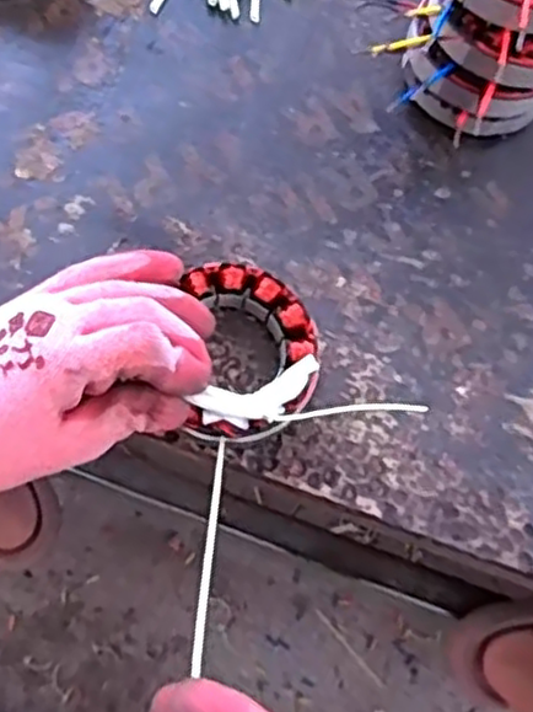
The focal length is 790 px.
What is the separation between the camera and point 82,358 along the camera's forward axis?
320 millimetres

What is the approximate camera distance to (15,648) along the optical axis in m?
0.892

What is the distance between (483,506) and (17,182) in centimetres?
29.3

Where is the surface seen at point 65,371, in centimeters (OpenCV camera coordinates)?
(-8.1, 0.5, 31.8)

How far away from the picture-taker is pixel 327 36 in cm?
48.5

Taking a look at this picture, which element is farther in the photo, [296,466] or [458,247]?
[458,247]

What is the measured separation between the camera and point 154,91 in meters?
0.454

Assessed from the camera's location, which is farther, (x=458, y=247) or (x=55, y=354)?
(x=458, y=247)

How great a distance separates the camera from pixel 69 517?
0.958 metres

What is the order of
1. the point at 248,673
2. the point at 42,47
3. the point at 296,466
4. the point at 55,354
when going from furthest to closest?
the point at 248,673 → the point at 42,47 → the point at 296,466 → the point at 55,354

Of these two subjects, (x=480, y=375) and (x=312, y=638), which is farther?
(x=312, y=638)

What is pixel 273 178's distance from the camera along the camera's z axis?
44.8cm

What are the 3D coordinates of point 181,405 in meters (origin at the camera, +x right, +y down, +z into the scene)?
(-0.039, 0.020, 0.360)

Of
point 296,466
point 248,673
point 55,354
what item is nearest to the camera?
point 55,354

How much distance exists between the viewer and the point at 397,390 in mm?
422

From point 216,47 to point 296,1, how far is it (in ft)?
0.218

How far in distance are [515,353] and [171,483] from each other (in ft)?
1.405

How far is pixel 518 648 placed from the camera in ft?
2.466

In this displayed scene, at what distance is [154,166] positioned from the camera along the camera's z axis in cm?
44.1

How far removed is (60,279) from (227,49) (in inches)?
7.92

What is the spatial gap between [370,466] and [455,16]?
228 millimetres

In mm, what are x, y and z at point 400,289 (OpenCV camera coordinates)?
(72, -39, 442)

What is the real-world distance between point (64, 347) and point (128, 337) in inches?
1.03
